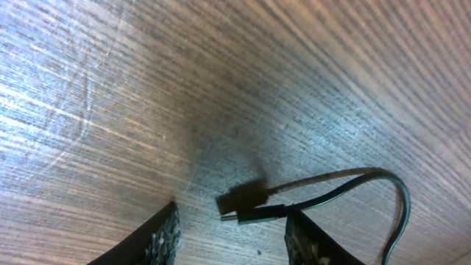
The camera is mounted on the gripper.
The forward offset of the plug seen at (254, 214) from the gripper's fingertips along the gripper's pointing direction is 0.7 cm.
